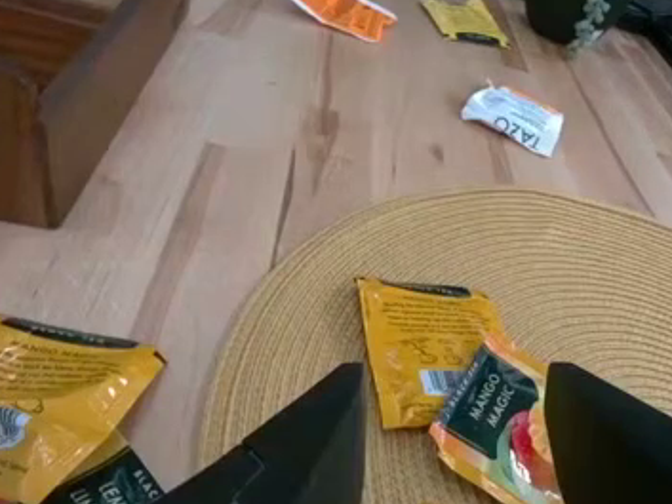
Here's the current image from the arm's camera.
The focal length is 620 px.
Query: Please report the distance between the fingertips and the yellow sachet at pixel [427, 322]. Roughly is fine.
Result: 14 cm
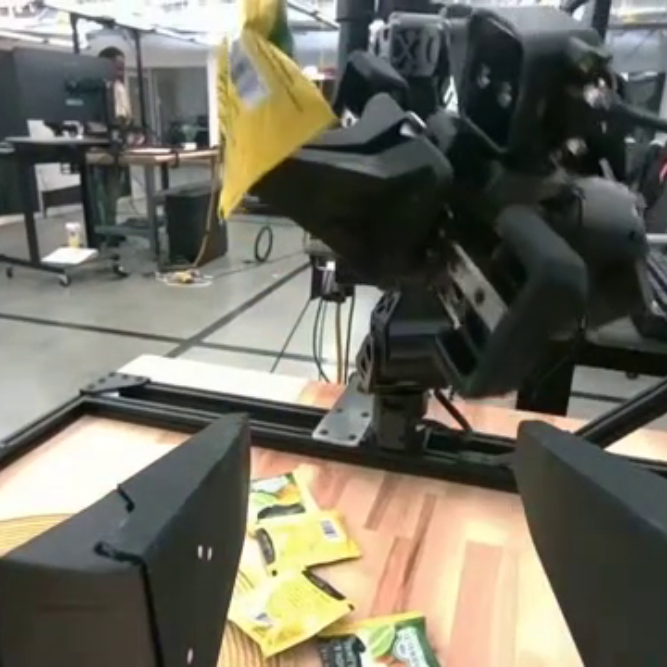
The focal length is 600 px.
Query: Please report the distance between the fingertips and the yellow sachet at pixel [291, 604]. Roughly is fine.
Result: 36 cm
